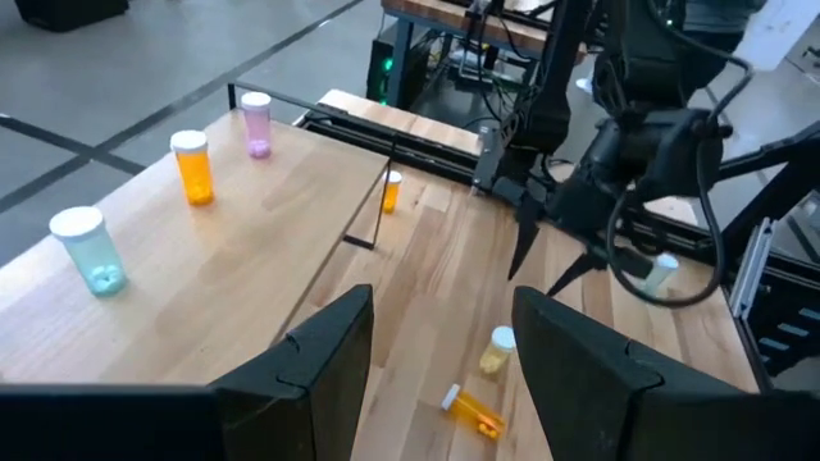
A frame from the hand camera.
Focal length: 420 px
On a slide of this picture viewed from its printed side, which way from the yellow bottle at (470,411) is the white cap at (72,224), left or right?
left
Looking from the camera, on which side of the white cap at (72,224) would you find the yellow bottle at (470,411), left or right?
right
